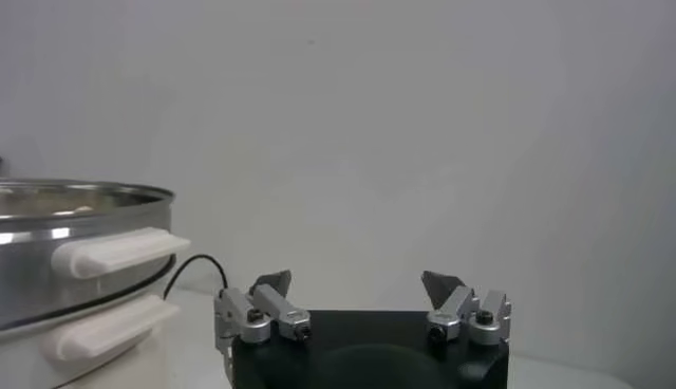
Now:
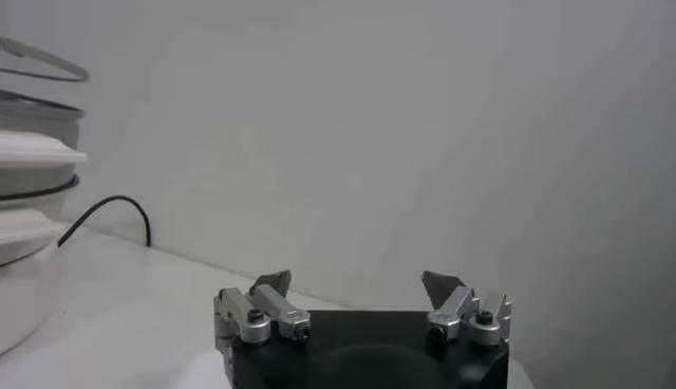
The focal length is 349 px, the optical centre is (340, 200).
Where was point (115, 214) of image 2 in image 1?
[195, 270]
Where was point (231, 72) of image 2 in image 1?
[285, 123]
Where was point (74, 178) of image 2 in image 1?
[172, 256]
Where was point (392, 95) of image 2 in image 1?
[446, 122]
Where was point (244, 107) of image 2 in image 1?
[301, 154]
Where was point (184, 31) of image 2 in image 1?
[236, 93]
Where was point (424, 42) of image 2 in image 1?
[471, 64]
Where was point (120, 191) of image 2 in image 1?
[200, 251]
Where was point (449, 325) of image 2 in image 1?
on the gripper
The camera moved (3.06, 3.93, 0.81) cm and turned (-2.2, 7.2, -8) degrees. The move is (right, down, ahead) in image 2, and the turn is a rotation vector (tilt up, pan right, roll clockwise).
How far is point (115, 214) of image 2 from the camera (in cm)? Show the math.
Same point in image 1: (195, 270)
Lens distortion: small
Corrected for the turn = (195, 270) rotated by (2.2, -7.2, 8) degrees = (134, 235)
Disparity in y = 235 - 214 = 21 px
Pixels from centre = 235 - 200 = 35 px
Depth = (focal length * move down - pixels from centre * move ahead) / disparity = (349 * 3.93 - 35 * 0.81) / 21 = (1371.57 - 28.35) / 21 = 1343.22 / 21 = 64.0 cm
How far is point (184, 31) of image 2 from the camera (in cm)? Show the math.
Same point in image 1: (236, 93)
Lens distortion: small
Corrected for the turn = (236, 93) rotated by (2.2, -7.2, 8) degrees = (203, 56)
Disparity in y = 56 - 31 = 25 px
Pixels from centre = 56 - 200 = -144 px
Depth = (focal length * move down - pixels from centre * move ahead) / disparity = (349 * 3.93 - (-144) * 0.81) / 25 = (1371.57 - (-116.64)) / 25 = 1488.21 / 25 = 59.5 cm
